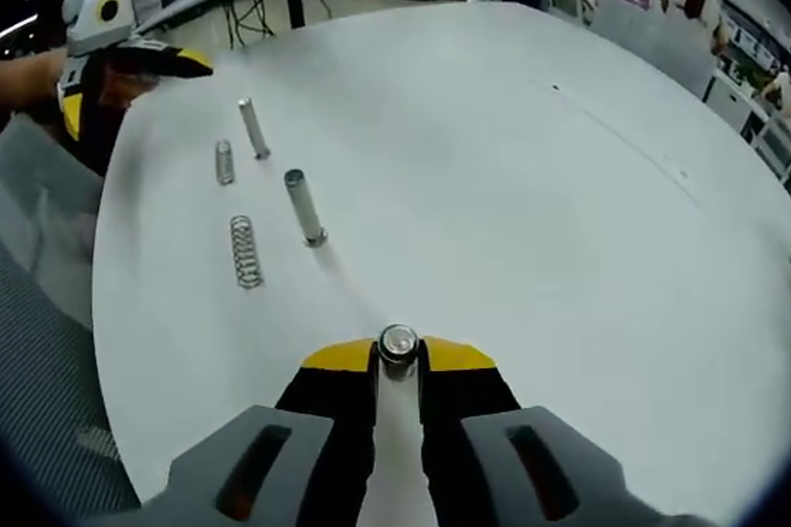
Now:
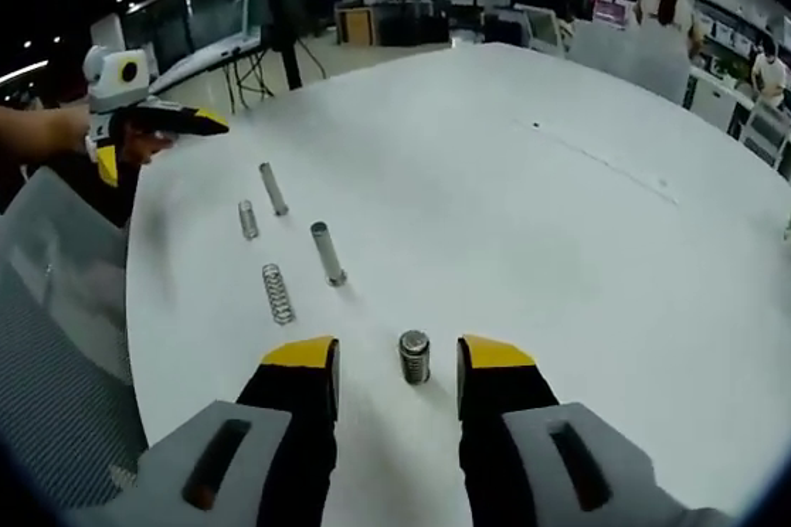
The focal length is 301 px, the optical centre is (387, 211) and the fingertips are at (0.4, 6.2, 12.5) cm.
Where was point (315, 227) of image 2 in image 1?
[289, 175]
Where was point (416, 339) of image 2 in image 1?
[400, 339]
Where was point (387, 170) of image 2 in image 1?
[387, 117]
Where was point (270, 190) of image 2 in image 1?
[250, 131]
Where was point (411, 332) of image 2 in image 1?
[395, 328]
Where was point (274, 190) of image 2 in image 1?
[255, 131]
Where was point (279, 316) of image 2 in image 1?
[244, 278]
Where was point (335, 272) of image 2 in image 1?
[313, 230]
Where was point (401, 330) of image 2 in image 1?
[383, 320]
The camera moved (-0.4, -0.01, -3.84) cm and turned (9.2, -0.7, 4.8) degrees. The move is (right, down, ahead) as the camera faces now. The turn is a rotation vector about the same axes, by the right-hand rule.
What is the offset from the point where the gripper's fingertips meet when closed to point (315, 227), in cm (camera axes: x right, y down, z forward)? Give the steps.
Match in image 1: (289, 175)
Lens distortion: too large to triangulate
Depth ≈ 19.8 cm
Right of the camera ≈ -4.9 cm
Down from the camera ≈ 1.1 cm
From the fingertips = (right, down, depth) - fingertips = (-4.9, 1.1, 19.8) - (0.4, 6.2, 12.5) = (-5.3, -5.1, 7.3) cm
Between the fingers? no
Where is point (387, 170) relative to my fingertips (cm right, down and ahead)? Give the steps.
Match in image 1: (387, 117)
Lens distortion: small
Corrected for the turn = (387, 117) rotated by (-9.2, 0.7, -4.8) degrees = (385, 168)
Shift in x = 385 - 387 = -2 px, too small to triangulate
Depth ≈ 34.9 cm
Right of the camera = (x - centre x) × depth / focal length = (387 - 387) × 34.9 / 301 = 0.0 cm
Down from the camera = (y - centre y) × depth / focal length = (170 - 211) × 34.9 / 301 = -4.8 cm
From the fingertips = (right, down, depth) - fingertips = (0.0, -4.8, 34.9) - (0.4, 6.2, 12.5) = (-0.4, -11.0, 22.4) cm
Between the fingers? no
